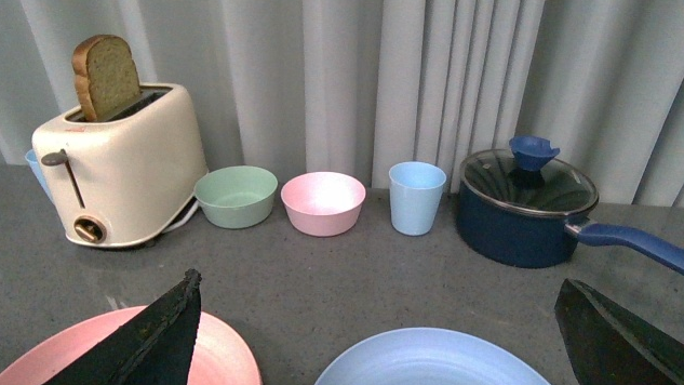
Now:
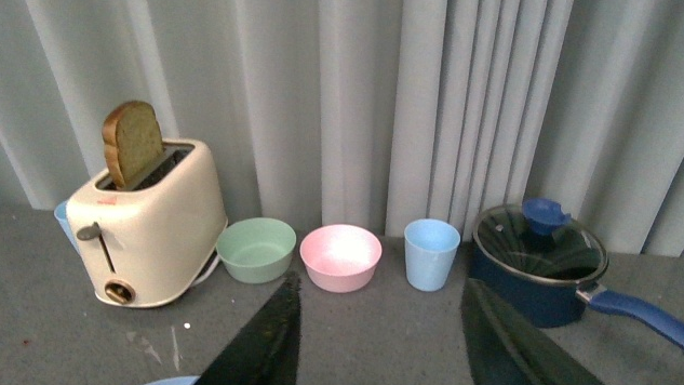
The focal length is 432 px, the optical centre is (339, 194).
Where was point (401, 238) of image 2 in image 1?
[387, 187]
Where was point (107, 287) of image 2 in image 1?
[77, 223]
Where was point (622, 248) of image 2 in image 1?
[614, 197]
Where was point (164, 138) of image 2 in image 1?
[142, 82]
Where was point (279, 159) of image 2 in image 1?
[261, 105]
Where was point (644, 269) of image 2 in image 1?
[636, 217]
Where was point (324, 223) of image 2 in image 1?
[308, 171]
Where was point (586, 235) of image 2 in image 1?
[576, 174]
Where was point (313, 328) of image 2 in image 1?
[293, 268]
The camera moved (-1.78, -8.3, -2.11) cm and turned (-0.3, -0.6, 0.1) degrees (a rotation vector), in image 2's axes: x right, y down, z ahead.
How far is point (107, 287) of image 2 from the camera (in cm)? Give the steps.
In image 1: (77, 223)
Lens distortion: small
Without the rotation = (77, 223) rotated by (0.3, 0.6, -0.1) degrees = (83, 221)
Parallax in y = 221 - 287 = -66 px
Pixels from centre = 221 - 194 = 27 px
Depth = (focal length * move down - pixels from centre * move ahead) / parallax = (432 * (-8.3) - 27 * (-2.11)) / (-66) = (-3585.6 - (-56.97)) / (-66) = -3528.63 / (-66) = 53.5 cm
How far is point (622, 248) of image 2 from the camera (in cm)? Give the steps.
In image 1: (614, 197)
Lens distortion: small
Without the rotation = (614, 197) rotated by (0.3, 0.6, -0.1) degrees = (620, 194)
Parallax in y = 194 - 248 = -54 px
Pixels from centre = 194 - 194 = 0 px
Depth = (focal length * move down - pixels from centre * move ahead) / parallax = (432 * (-8.3) - 0 * (-2.11)) / (-54) = (-3585.6 - 0) / (-54) = -3585.6 / (-54) = 66.4 cm
